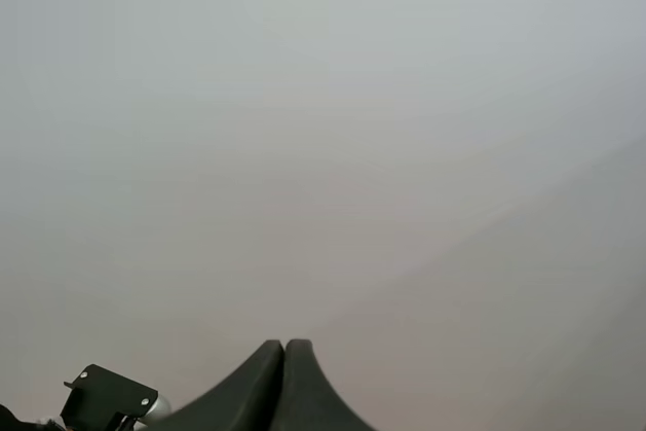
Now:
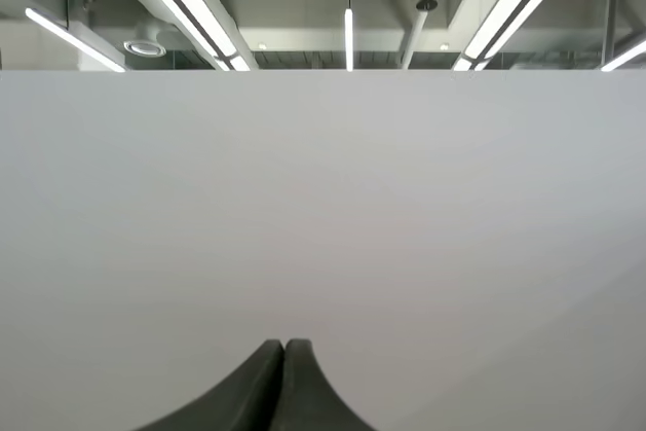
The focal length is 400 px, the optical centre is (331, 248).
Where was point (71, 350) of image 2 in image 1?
[70, 214]
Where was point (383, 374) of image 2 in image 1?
[390, 231]
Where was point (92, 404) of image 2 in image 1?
[105, 265]
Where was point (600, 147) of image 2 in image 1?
out of view
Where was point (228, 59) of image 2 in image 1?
out of view
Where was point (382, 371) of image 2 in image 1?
[389, 228]
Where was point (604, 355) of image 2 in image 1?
[625, 208]
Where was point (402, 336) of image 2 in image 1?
[411, 192]
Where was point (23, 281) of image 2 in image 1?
out of view
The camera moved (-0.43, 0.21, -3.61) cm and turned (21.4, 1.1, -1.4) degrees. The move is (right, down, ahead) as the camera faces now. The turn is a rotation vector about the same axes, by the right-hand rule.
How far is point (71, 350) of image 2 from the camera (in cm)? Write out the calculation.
Match in image 1: (70, 214)
Lens distortion: small
With the camera's turn undone = (70, 214) rotated by (-21.4, -1.1, 1.4) degrees = (48, 360)
Shift in x = 48 - 71 = -23 px
Pixels from centre = 48 - 331 = -283 px
Depth = (focal length × move right - pixels from centre × move ahead) / shift = (400 × (-0.43) - (-283) × (-3.61)) / (-23) = (-172 - 1021.63) / (-23) = -1193.63 / (-23) = 51.9 cm
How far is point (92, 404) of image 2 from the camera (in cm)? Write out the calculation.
Match in image 1: (105, 265)
Lens distortion: small
With the camera's turn undone = (105, 265) rotated by (-21.4, -1.1, 1.4) degrees = (71, 419)
Shift in x = 71 - 92 = -21 px
Pixels from centre = 71 - 331 = -260 px
Depth = (focal length × move right - pixels from centre × move ahead) / shift = (400 × (-0.43) - (-260) × (-3.61)) / (-21) = (-172 - 938.6) / (-21) = -1110.6 / (-21) = 52.9 cm
